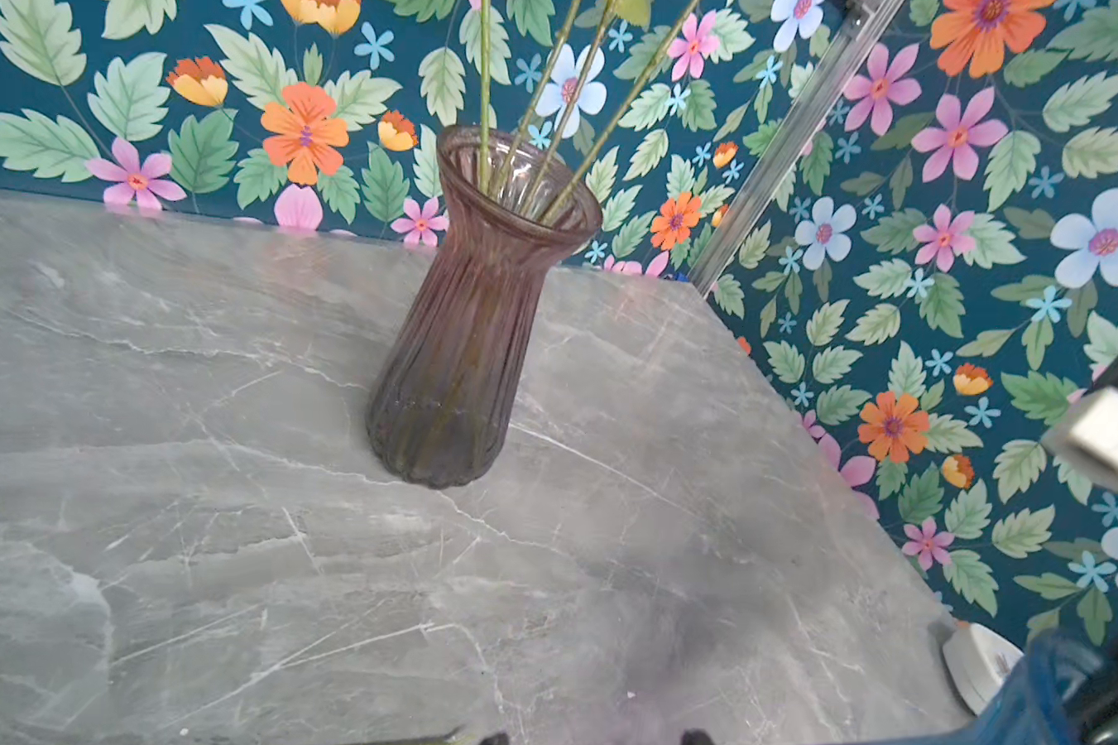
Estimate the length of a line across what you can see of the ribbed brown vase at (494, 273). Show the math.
Real size ≈ 23.3 cm
Opposite edges: (438, 489), (529, 142)
Apparent size = √((529 − 438)² + (489 − 142)²) = 359 px
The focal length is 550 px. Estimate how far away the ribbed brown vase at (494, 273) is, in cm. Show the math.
Distance from the camera = focal length × real size ÷ apparent size = 550 × 23.3 ÷ 359 = 35.7 cm
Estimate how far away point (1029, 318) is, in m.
0.622
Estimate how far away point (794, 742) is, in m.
0.432
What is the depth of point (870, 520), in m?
0.707
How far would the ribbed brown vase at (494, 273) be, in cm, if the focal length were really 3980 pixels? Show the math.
Distance from the camera = focal length × real size ÷ apparent size = 3980 × 23.3 ÷ 359 = 258.3 cm
